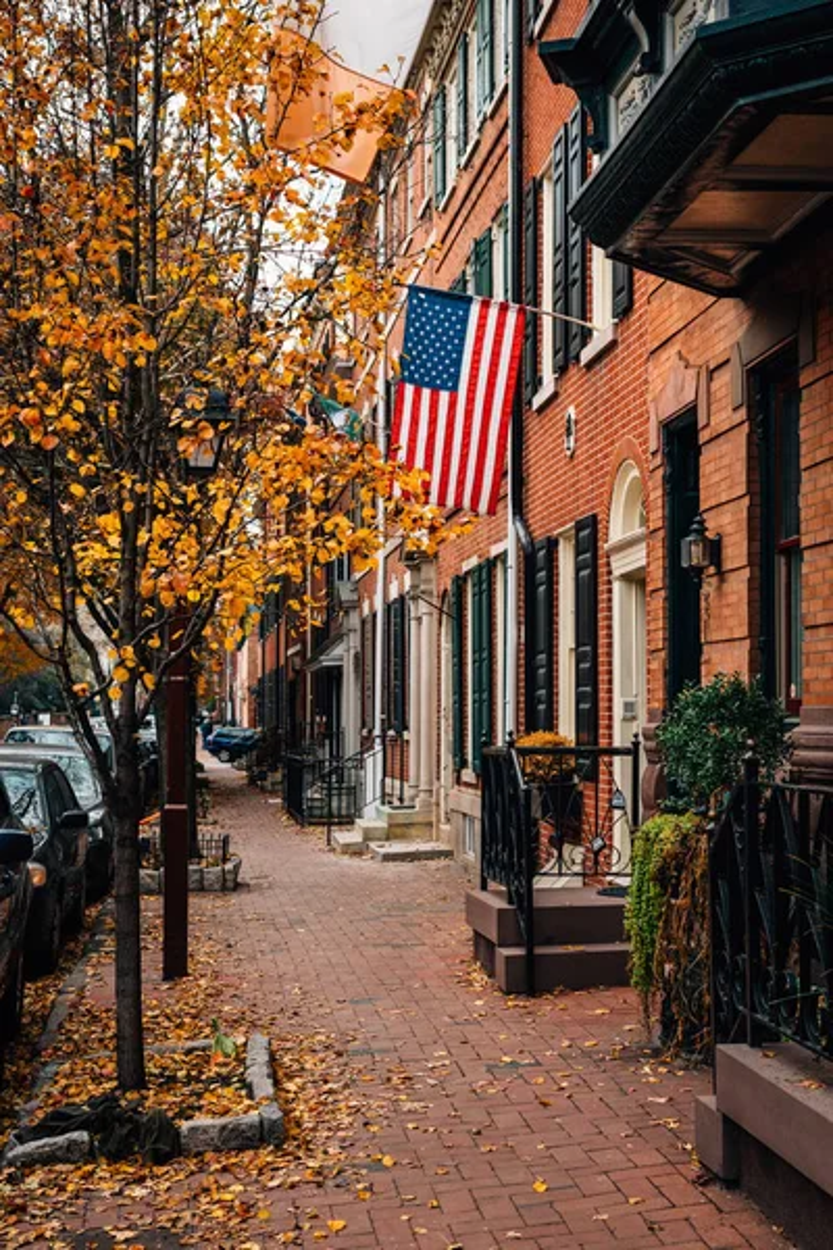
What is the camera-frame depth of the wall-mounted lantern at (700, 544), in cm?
828.1
